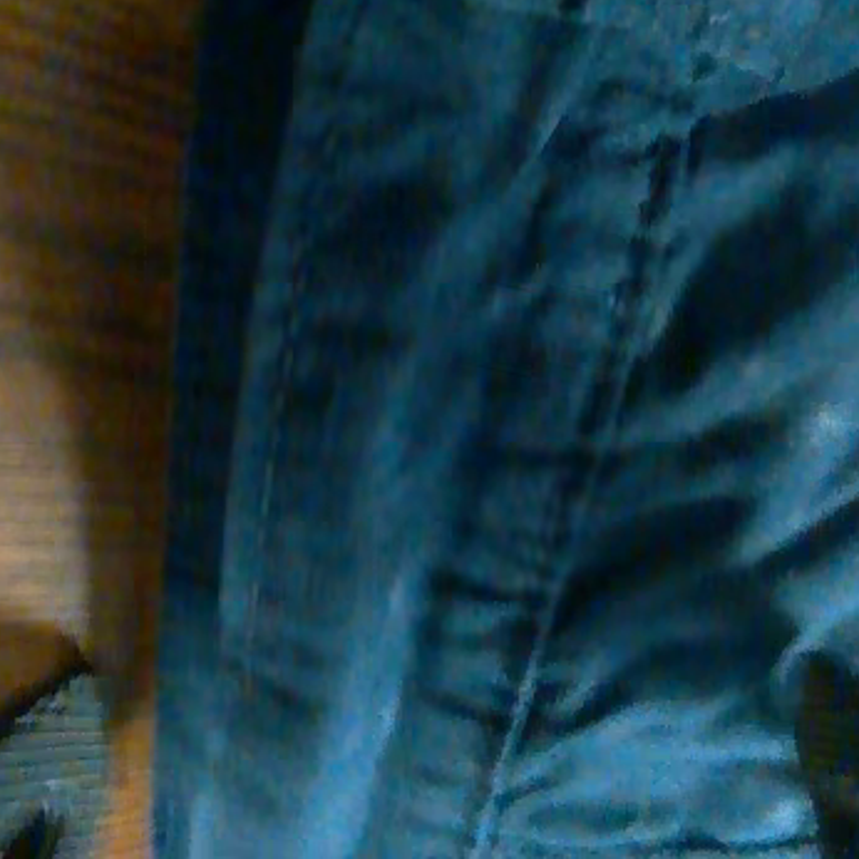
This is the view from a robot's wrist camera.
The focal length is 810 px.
How far is the navy cloth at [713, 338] in front of your fingers, counting only the gripper's forward direction, in inches? No need to be exact. Say it as you would aloud.
One inch.

Can you confirm the jaws are lined up with the navy cloth to within 1 inch? Yes or no?
No.

